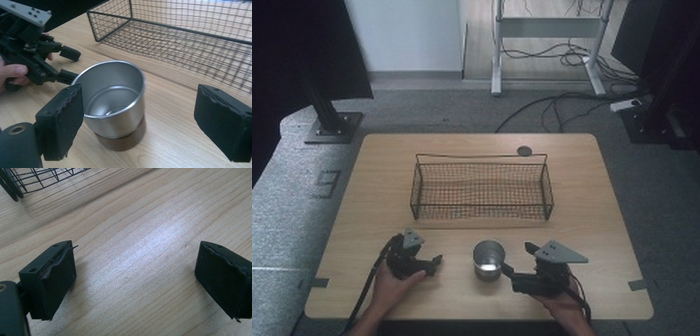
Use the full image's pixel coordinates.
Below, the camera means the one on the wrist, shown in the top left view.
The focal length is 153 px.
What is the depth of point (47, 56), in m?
0.31
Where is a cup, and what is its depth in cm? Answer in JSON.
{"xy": [113, 101], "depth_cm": 21.1}
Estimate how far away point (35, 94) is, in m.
0.28
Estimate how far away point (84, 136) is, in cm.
20.8
